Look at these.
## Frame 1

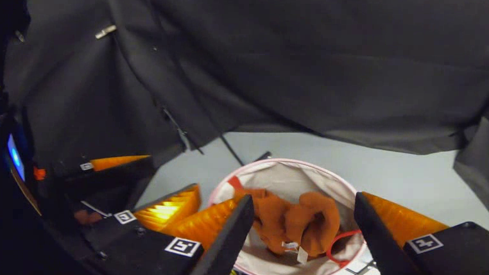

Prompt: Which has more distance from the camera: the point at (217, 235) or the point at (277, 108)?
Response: It's the point at (277, 108).

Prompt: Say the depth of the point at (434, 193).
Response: It's about 0.661 m away.

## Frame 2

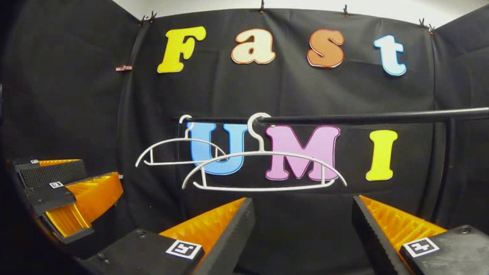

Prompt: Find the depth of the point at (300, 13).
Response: It's roughly 0.936 m from the lens.

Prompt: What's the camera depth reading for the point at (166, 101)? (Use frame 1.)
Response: I'd estimate 1.025 m.

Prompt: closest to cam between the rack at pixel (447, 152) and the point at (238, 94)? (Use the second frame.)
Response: Going with the rack at pixel (447, 152).

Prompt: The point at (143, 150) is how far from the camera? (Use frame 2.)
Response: It's 1.090 m away.

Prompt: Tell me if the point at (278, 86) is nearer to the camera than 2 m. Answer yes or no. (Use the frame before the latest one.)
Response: yes

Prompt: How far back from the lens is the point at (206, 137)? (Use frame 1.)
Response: 1.180 m, roughly.

